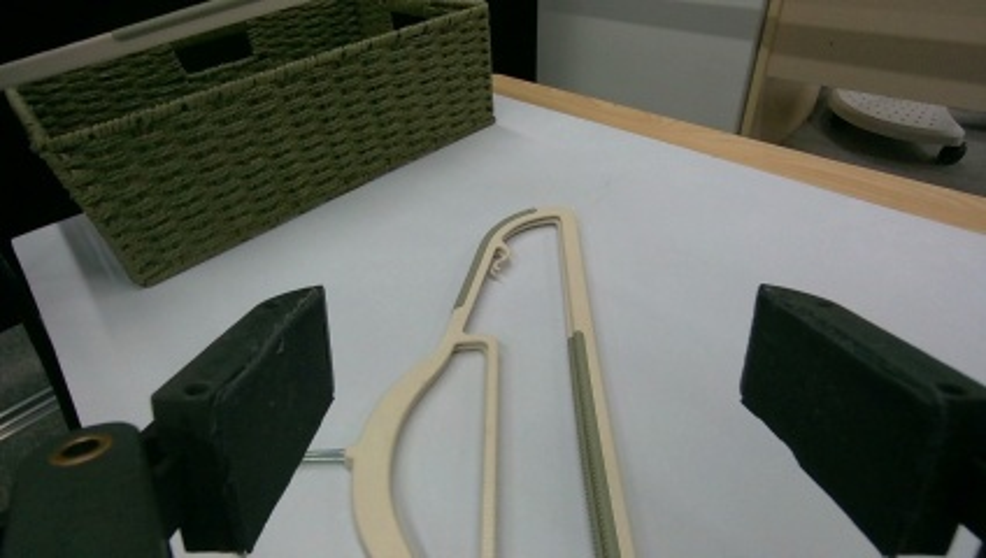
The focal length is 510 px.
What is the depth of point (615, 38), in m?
1.553
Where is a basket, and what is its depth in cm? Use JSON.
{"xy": [194, 154], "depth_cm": 37.0}
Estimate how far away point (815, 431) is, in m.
0.081
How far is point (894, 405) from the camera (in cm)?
6.6
